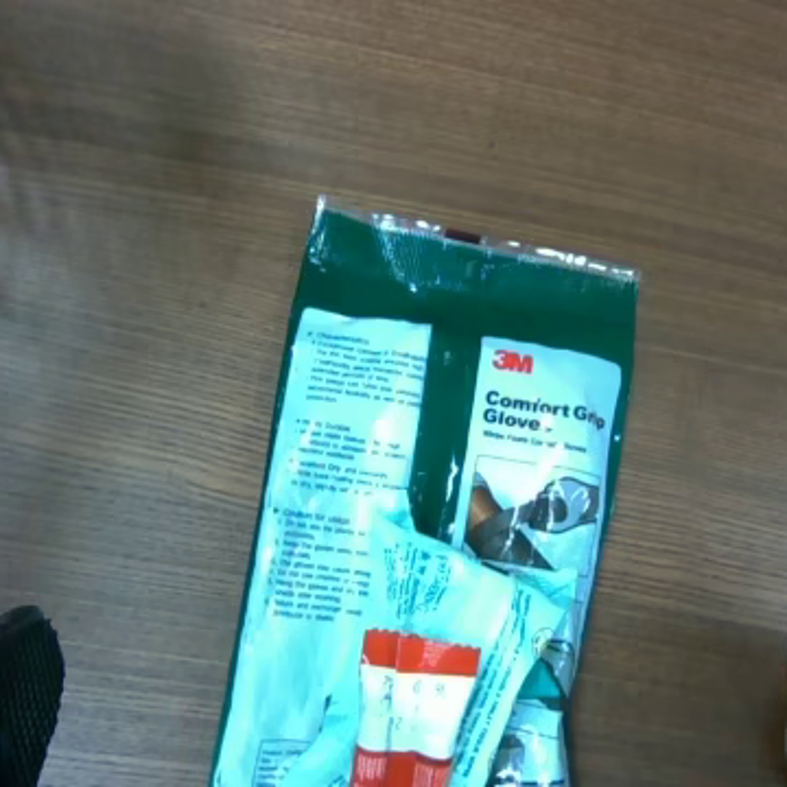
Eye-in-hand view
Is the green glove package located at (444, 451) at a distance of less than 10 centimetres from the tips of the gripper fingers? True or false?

False

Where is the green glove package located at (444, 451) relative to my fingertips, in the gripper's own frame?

0.5 centimetres to the right, 6.4 centimetres down and 16.0 centimetres forward

